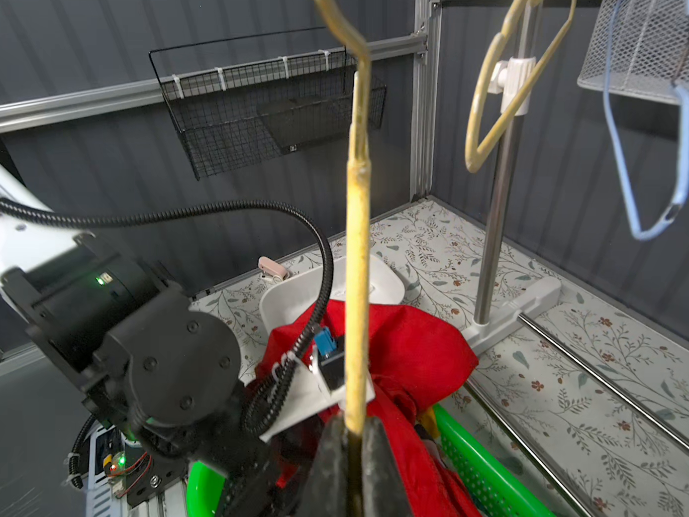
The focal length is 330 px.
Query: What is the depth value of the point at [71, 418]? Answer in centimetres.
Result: I'd say 55 centimetres.
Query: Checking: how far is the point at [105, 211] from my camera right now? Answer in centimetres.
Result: Estimated at 64 centimetres.
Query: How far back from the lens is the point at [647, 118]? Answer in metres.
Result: Close to 0.48 metres.
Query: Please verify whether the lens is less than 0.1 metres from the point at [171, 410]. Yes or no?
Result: No
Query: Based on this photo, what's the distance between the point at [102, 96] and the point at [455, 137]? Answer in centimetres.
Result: Looks like 73 centimetres.
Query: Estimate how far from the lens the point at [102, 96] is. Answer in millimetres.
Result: It's roughly 545 millimetres from the lens.
